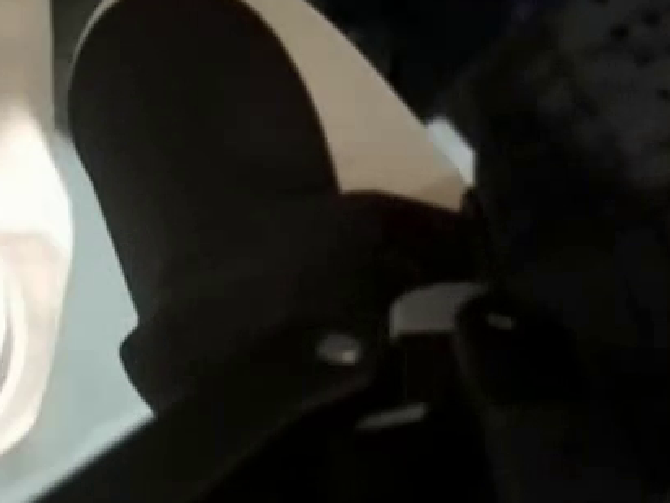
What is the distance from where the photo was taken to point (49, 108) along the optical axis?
1.220 feet

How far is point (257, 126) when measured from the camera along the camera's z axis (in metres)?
0.167

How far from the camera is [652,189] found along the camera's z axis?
117mm

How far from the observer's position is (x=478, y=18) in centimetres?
37.3

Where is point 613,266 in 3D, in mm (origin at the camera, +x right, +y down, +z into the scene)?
(27, 1, 116)

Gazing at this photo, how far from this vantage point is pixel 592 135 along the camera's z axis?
121mm

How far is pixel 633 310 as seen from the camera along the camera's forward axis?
11.4cm

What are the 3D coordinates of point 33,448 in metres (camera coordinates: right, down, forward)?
(-0.115, 0.074, 0.465)

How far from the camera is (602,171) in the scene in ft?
0.391

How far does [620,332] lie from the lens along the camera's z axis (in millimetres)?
114

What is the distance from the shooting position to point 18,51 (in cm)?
35.9

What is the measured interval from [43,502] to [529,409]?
41 millimetres

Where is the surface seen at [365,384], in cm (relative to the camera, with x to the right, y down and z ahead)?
(0.3, 1.3, 11.8)

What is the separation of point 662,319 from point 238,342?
53 mm
